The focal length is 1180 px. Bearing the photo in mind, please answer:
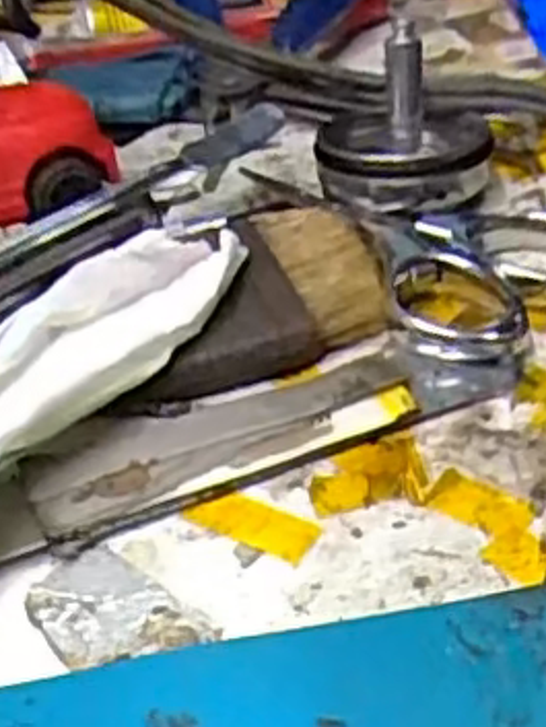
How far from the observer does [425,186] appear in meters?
0.273

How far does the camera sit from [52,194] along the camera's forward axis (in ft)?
0.937

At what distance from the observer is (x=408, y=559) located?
0.197m

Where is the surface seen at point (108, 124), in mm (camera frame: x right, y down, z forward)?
(-45, -64, 342)

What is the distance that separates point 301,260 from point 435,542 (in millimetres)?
80

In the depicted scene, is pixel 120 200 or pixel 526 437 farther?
pixel 120 200

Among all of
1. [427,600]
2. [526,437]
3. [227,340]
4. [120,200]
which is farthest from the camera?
[120,200]

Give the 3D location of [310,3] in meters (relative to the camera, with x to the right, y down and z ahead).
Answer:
(0.011, -0.101, 0.358)

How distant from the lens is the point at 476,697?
0.558 ft

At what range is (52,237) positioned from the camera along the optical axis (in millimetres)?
270

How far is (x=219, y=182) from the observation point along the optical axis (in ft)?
1.012

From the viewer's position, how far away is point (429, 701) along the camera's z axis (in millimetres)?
171

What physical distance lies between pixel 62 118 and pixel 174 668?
0.495ft

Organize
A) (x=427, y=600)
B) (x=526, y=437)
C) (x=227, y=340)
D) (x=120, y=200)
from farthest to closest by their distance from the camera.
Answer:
(x=120, y=200)
(x=227, y=340)
(x=526, y=437)
(x=427, y=600)

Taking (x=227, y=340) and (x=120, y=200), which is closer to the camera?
(x=227, y=340)

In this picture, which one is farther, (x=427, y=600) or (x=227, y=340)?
(x=227, y=340)

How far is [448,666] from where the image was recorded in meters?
0.175

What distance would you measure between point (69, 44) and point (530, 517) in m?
0.235

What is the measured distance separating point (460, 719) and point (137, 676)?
0.051 meters

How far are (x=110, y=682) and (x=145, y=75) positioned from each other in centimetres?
20.5

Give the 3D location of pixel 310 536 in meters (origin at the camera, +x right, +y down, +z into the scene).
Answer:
(0.006, 0.030, 0.205)

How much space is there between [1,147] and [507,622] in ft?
0.549

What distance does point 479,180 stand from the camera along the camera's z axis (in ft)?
0.916
